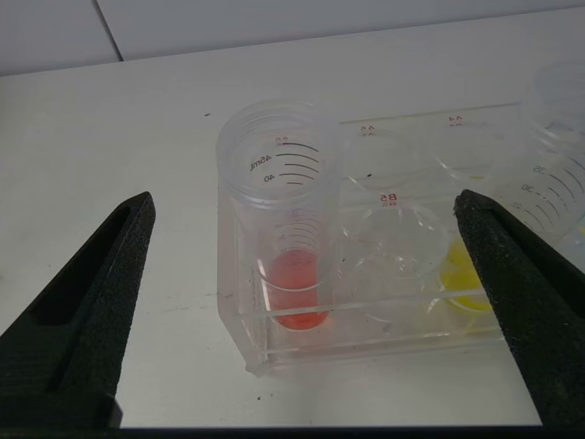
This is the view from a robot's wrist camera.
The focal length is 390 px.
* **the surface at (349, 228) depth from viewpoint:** 0.22 m
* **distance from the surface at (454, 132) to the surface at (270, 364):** 0.19 m
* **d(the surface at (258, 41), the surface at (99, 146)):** 0.16 m
